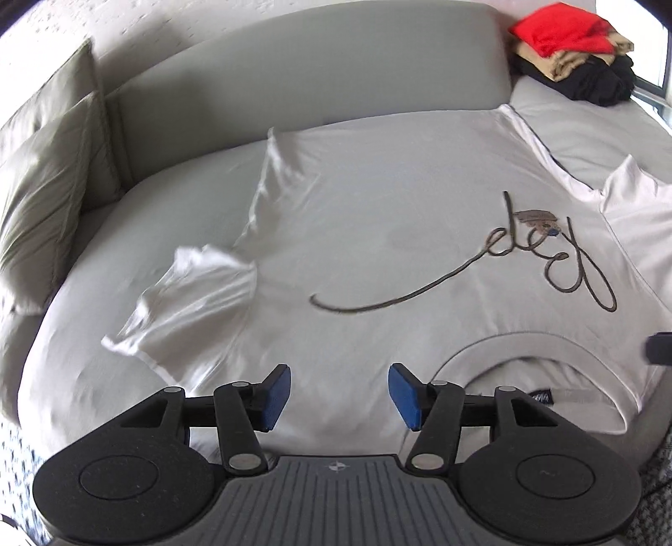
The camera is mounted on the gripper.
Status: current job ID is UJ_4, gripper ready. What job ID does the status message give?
UJ_4
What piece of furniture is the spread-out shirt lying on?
A grey sofa
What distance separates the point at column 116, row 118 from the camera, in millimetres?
533 mm.
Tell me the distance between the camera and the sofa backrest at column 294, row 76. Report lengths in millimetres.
482 mm.
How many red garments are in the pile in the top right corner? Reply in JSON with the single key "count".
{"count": 1}
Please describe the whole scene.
A white T-shirt with dark, cord-like looping decoration is spread out on a grey sofa, with its neckline towards the camera. A pile of red, tan and black clothes sits at the top right, and grey cushions are on the left. Two black gripper fingers with blue tips are in the foreground.
